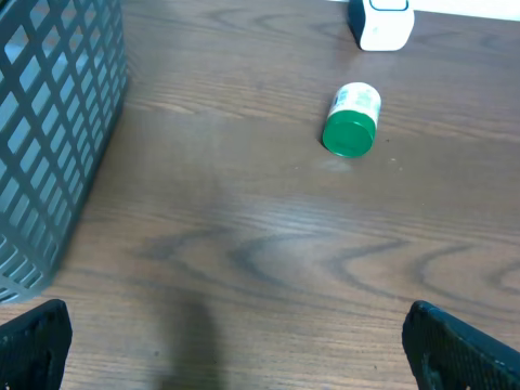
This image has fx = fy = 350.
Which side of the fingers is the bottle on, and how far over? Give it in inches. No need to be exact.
Right: 6 inches.
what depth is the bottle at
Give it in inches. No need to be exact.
18 inches.
